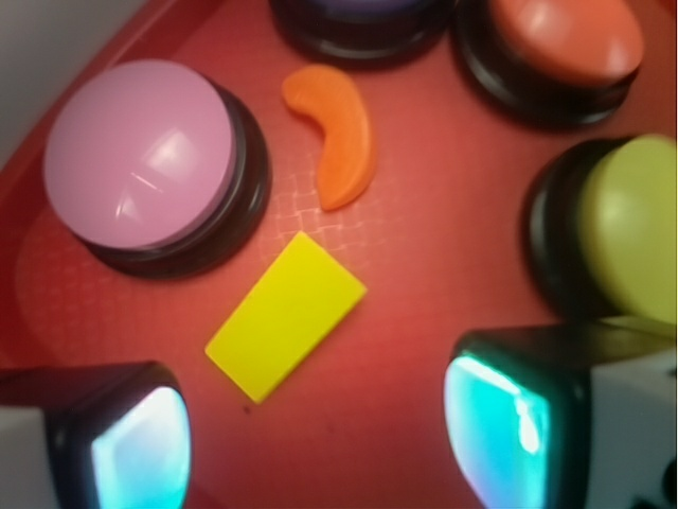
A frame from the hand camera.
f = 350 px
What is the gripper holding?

The gripper isn't holding anything.

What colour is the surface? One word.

Red

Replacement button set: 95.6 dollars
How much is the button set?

The button set costs 95.6 dollars.

So how far away from us is the spot at 592,165 in this picture in cm? A rough figure will do.

roughly 12 centimeters

What is the distance between the yellow button located at 625,228 and the pink button located at 142,153, measured point to point in cm? A rough figure will do.

roughly 17 centimeters

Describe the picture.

Several coloured dome buttons with black bases surround a flat rectangular piece and a curved piece, with gripper fingers at the bottom edge.

